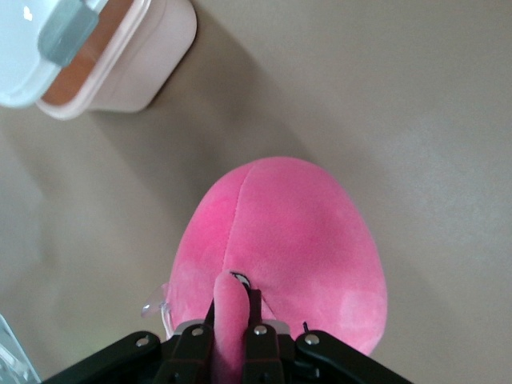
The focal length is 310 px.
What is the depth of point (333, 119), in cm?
40.1
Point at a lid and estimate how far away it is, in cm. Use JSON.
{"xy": [43, 32], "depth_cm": 26.1}
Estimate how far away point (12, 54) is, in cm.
29.1
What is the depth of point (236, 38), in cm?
43.9
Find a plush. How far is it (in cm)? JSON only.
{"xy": [278, 223], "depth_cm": 17.9}
